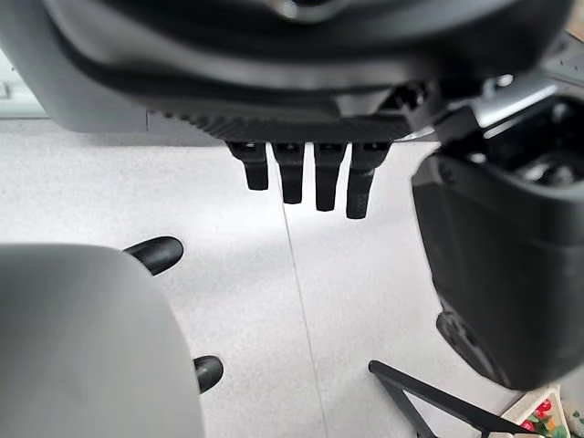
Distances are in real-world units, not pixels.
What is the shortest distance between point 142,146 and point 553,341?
0.626 meters

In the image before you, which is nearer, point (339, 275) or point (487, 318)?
point (487, 318)

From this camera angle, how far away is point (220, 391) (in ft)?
1.939

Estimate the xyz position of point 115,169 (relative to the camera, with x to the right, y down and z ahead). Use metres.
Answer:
(-0.361, -0.112, 0.525)

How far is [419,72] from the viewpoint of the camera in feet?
0.186

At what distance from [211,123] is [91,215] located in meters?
0.586

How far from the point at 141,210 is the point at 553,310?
618 millimetres

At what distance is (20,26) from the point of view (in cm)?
17.1

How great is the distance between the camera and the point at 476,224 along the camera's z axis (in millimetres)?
65

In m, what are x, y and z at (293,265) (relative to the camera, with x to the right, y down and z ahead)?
(-0.030, 0.092, 0.676)

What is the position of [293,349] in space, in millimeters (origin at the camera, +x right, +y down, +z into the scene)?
(-30, 297, 677)

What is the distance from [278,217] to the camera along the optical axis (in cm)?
65.4

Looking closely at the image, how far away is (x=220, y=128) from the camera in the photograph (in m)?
0.067

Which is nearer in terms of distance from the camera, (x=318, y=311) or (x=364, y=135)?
(x=364, y=135)

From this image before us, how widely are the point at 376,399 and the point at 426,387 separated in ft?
0.898

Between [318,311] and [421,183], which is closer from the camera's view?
[421,183]

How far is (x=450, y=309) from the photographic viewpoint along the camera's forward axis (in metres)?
0.085

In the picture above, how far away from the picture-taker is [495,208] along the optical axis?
60 millimetres

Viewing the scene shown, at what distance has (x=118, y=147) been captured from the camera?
1.707 feet

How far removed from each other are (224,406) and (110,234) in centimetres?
42.6
